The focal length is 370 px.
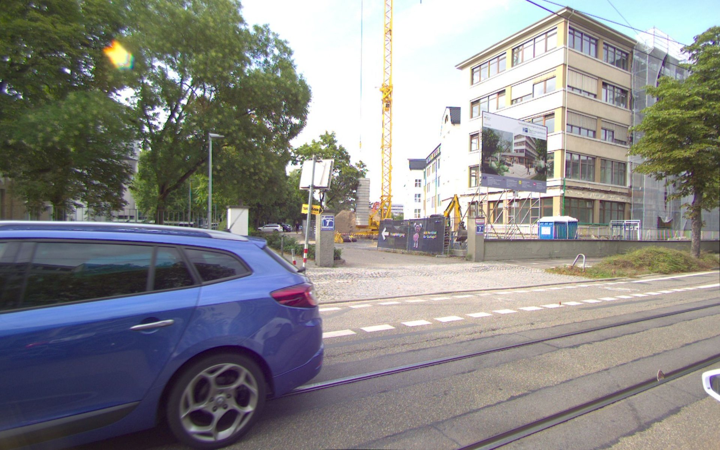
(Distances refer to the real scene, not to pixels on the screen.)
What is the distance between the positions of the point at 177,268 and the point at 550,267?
49.0 feet

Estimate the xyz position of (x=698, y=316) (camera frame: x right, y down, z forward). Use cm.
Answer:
(595, 151, 655)

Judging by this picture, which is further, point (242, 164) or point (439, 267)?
point (242, 164)

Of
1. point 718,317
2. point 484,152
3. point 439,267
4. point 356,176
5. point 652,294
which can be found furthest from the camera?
point 356,176

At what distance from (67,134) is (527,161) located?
20.6m

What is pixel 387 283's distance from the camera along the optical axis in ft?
33.3

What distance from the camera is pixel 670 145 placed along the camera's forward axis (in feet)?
59.2

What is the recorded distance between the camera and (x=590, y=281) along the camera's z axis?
36.6 ft

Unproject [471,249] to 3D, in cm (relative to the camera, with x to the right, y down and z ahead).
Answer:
(495, 93, 1672)

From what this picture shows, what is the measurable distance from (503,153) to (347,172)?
22.9 meters

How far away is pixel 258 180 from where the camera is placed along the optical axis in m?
17.8

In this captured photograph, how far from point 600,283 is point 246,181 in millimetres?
14493

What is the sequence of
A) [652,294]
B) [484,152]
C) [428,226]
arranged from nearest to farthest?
[652,294], [484,152], [428,226]

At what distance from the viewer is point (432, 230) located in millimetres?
19388

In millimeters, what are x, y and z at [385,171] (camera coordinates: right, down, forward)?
(2552, -6102, 41606)

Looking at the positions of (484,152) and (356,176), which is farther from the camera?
(356,176)

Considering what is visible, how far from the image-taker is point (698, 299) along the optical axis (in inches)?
317

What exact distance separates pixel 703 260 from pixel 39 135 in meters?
29.4

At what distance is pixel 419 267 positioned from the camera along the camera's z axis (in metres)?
13.3

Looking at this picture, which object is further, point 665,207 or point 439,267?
point 665,207

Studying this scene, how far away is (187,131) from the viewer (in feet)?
50.7

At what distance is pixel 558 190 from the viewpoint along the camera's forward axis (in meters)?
34.6

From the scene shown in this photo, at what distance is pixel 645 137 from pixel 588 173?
18.5 m
